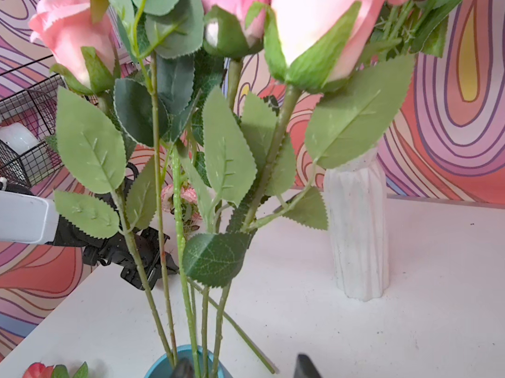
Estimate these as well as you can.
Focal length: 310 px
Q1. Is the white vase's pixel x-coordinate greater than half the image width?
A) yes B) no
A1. A)

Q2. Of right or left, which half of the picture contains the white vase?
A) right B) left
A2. A)

